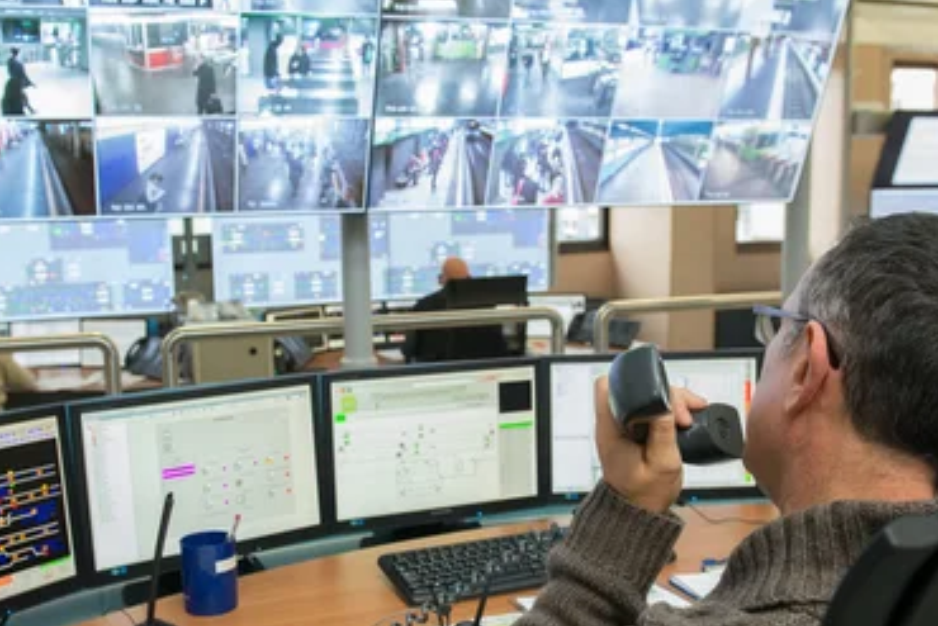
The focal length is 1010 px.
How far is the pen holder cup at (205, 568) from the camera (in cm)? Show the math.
Edge pixels: (205, 530), (211, 616)
True span ≈ 14.0 cm
Apparent span = √((211 − 205)² + (616 − 530)²) = 86 px
Depth = focal length × true span / apparent span = 1010 × 14.0 / 86 = 164.4 cm
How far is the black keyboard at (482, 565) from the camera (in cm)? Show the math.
Edge pixels: (377, 564), (564, 532)
True span ≈ 33.2 cm
Apparent span = √((564 − 377)² + (564 − 532)²) = 190 px
Depth = focal length × true span / apparent span = 1010 × 33.2 / 190 = 176.5 cm
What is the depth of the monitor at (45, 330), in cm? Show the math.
Edge pixels: (8, 333), (80, 329)
True span ≈ 34.9 cm
Apparent span = √((80 − 8)² + (333 − 329)²) = 72 px
Depth = focal length × true span / apparent span = 1010 × 34.9 / 72 = 489.6 cm
